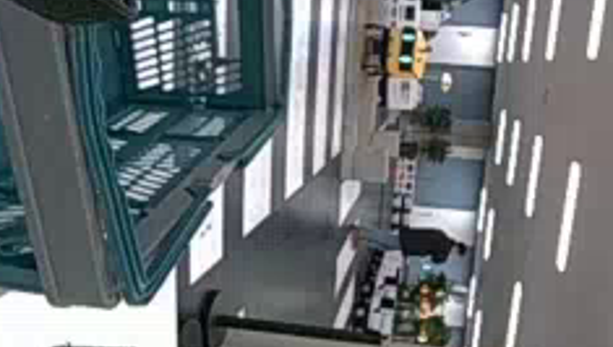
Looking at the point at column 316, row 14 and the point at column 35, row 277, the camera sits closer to the point at column 35, row 277.
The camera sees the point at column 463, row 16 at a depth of 35.3 ft.
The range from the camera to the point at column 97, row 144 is 0.8 ft.
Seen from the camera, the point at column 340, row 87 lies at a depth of 19.7 ft.
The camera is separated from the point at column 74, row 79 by 0.8 ft.
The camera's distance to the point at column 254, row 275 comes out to 12.0 ft.
